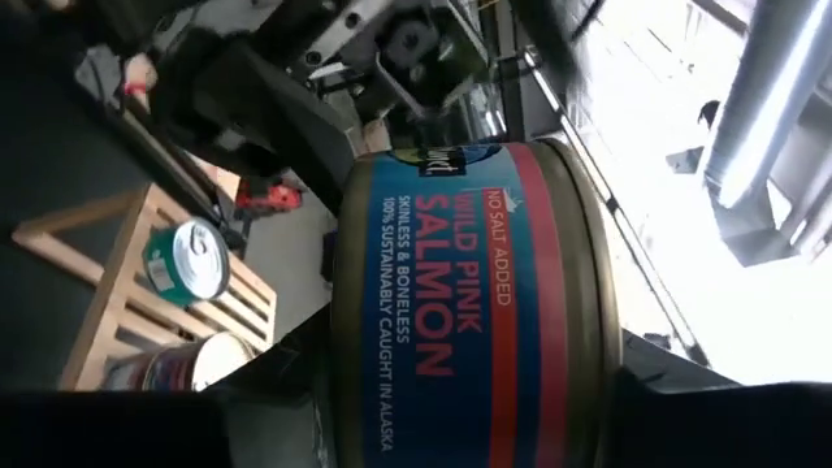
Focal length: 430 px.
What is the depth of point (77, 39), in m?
0.536
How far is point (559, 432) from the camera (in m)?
0.066
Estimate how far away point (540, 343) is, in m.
0.066
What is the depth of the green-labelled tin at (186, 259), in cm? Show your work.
Real size: about 7.4 cm
Edge pixels: (176, 226), (199, 299)
Size in pixels = sqrt((199 - 176)^2 + (299 - 226)^2) = 77 px
Distance = focal length * real size / size in pixels = 430 * 7.4 / 77 = 41.3 cm
